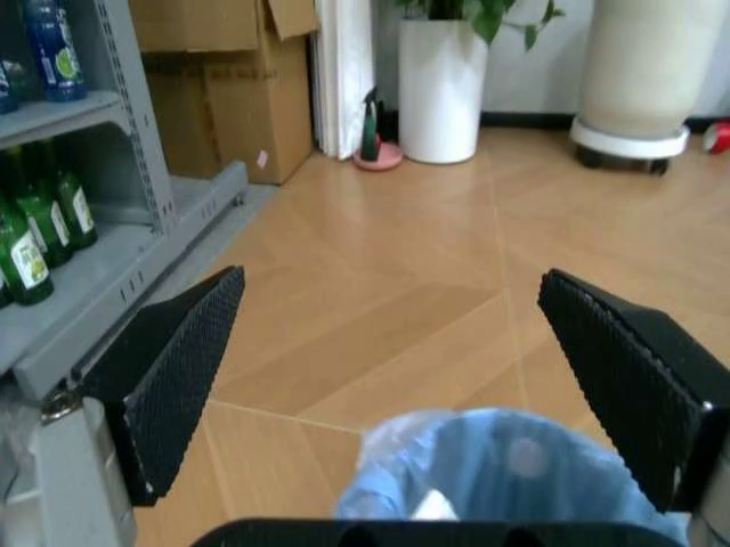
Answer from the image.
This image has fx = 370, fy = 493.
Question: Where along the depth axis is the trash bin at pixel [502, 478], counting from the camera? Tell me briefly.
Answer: Depth: 35.1 centimeters.

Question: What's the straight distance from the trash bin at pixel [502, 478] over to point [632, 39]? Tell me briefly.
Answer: Roughly 145.5 centimeters in a straight line.

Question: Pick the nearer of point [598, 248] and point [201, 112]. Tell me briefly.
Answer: Point [598, 248] is nearer.

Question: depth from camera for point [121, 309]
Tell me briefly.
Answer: About 84.5 centimeters from the camera.

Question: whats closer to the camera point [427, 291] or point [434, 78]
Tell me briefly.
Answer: Point [427, 291], by the look of it.

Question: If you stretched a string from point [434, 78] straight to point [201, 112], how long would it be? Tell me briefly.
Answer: Around 90.2 centimeters, point to point.

